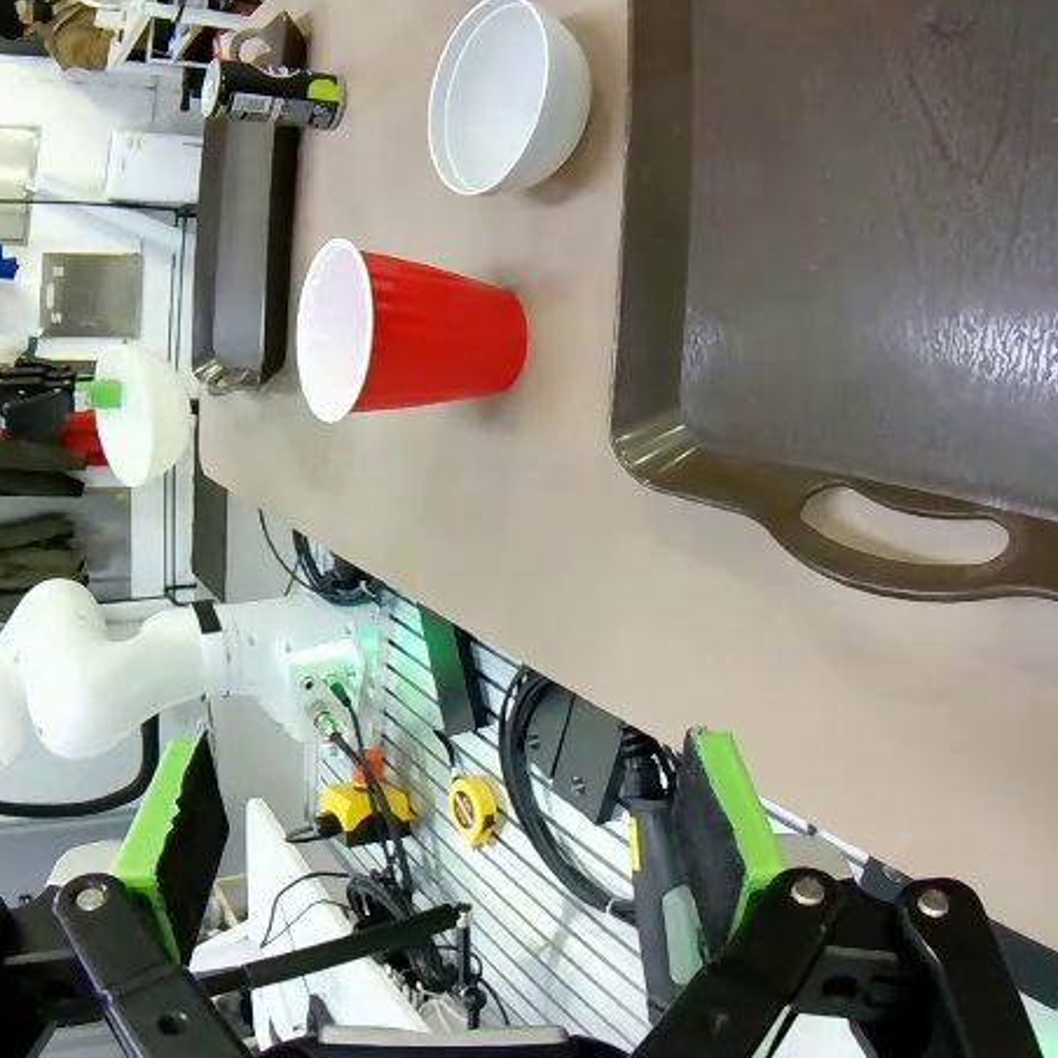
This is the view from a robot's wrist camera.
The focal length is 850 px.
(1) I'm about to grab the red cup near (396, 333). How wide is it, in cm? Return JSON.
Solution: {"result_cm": 7.9}
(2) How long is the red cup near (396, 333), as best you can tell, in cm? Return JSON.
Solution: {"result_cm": 12.8}
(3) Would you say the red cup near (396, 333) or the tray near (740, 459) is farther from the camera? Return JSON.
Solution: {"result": "red cup"}
